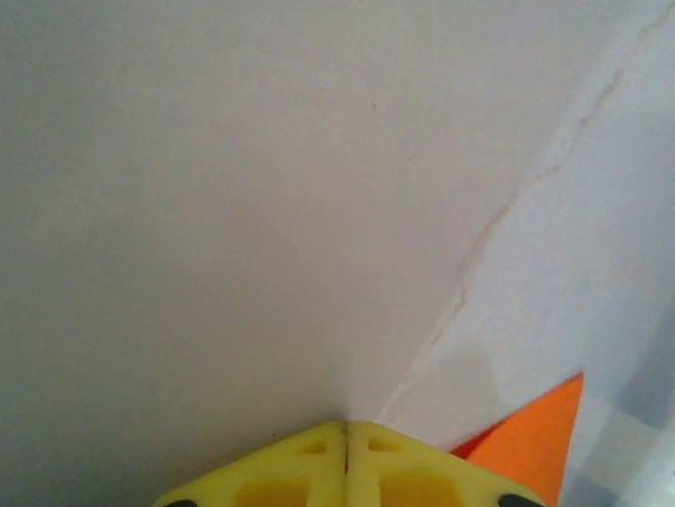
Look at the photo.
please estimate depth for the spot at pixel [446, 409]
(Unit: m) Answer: Somewhere near 0.113 m.
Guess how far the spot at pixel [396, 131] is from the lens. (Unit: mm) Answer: About 82 mm.
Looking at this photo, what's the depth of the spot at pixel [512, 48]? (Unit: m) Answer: That's 0.093 m.
